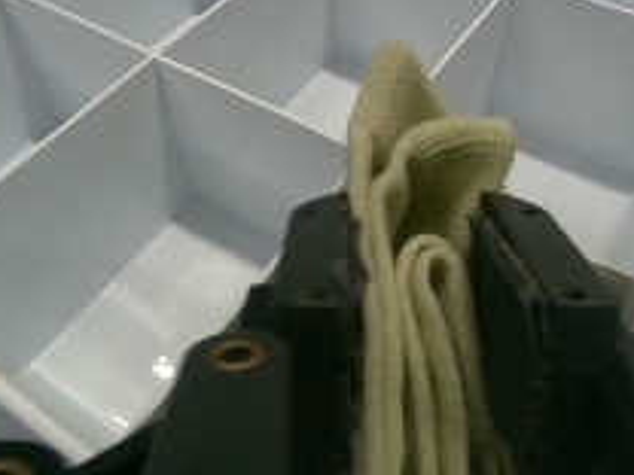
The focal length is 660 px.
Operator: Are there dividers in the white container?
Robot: Yes, it has dividers.
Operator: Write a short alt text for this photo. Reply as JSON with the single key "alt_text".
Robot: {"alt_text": "A black gripper pinching folded pale yellow knit fabric above a white container split into compartments"}
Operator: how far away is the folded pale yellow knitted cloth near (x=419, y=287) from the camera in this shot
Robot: 8.0 cm or so.
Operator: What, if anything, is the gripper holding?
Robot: The gripper is holding a folded, pale yellow knitted fabric item between its black jaws.
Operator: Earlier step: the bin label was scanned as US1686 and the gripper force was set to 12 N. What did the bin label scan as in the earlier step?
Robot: The bin label was scanned as US1686.
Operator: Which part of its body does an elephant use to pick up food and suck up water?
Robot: An elephant uses its trunk to pick up food and suck up water.
